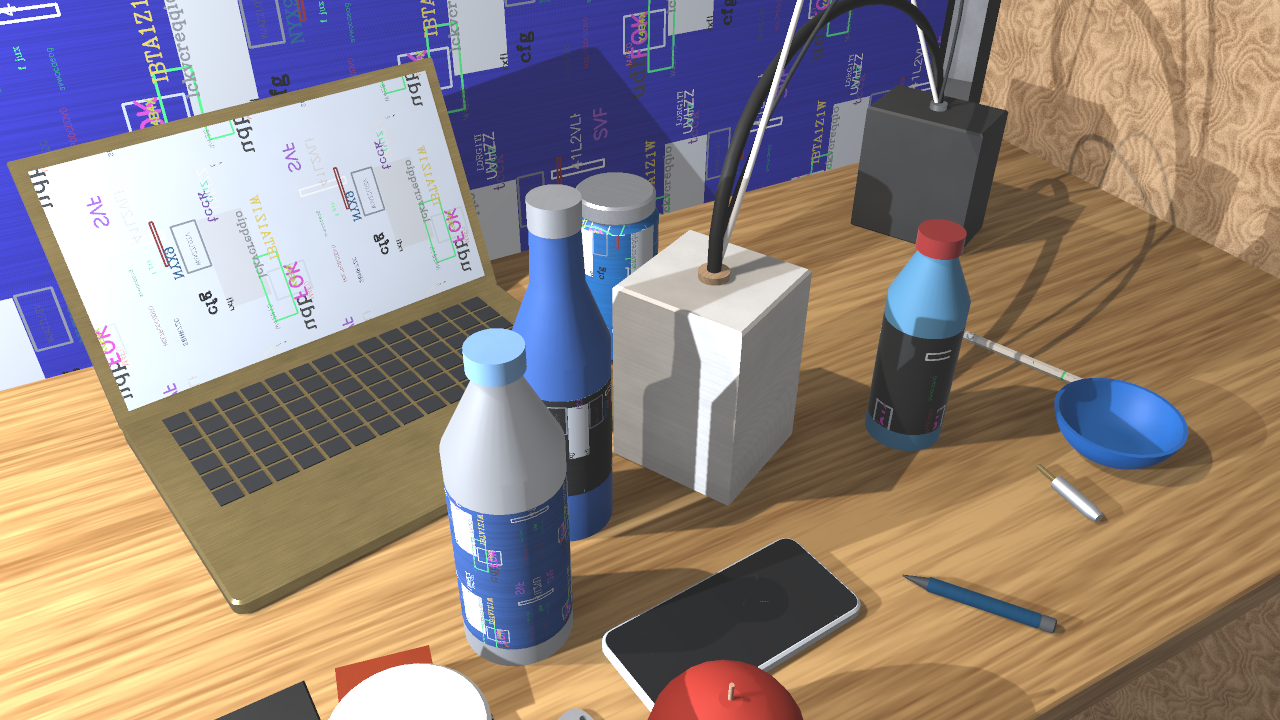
Prompt: Range to the bottle at (569, 352) in m? Digits only.
Response: 0.586

Prompt: What distance separates the pencil at (1020, 357) from the camera in m? Digits only.
Response: 0.826

Prompt: Tell me the distance between the camera and the pen at (986, 603). Give it in m. Digits only.
Response: 0.621

Prompt: Check whether the spot at (1255, 696) lies at a greater depth than the spot at (459, 184). True or false?
Response: true

Prompt: how far between the pen at (986, 603) and the spot at (459, 184)
Give it in m. Digits only.
Response: 0.522

Prompt: Please report the distance between the lens and the spot at (606, 381). Give it in m. Digits only.
Response: 0.615

